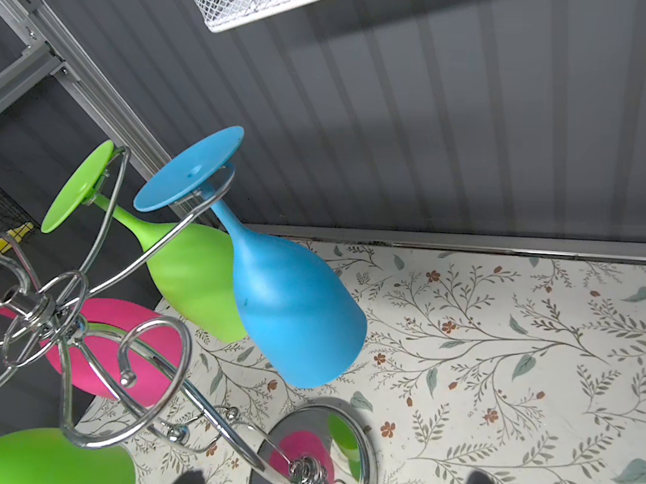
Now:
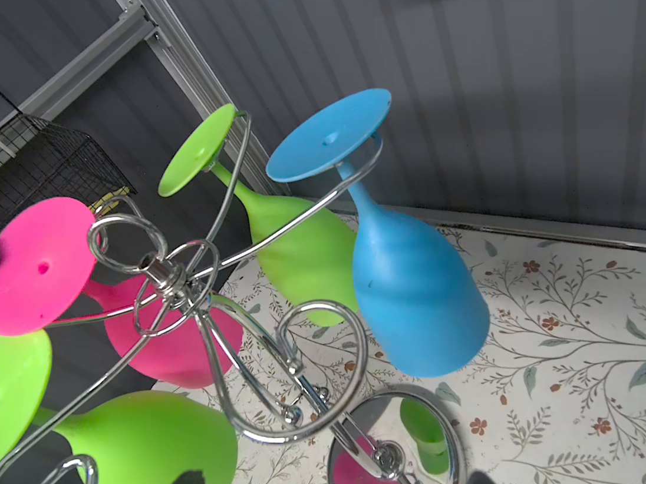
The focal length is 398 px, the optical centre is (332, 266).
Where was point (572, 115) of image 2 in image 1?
[451, 139]
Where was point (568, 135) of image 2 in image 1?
[451, 157]
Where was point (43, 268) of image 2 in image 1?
moved
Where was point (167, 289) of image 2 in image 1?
[33, 320]
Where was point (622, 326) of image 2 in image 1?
[506, 324]
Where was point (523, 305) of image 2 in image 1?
[426, 312]
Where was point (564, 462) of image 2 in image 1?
[460, 453]
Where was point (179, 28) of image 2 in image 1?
[88, 63]
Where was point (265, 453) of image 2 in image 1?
hidden
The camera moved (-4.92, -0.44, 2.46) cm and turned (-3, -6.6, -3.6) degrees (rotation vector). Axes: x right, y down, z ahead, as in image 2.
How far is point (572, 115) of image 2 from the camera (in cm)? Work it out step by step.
In image 1: (451, 139)
Lens distortion: small, but non-square pixels can throw off triangulation
Depth ≈ 41.1 cm
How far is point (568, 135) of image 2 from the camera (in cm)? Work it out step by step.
In image 1: (451, 157)
Lens distortion: small, but non-square pixels can throw off triangulation
Depth ≈ 43.0 cm
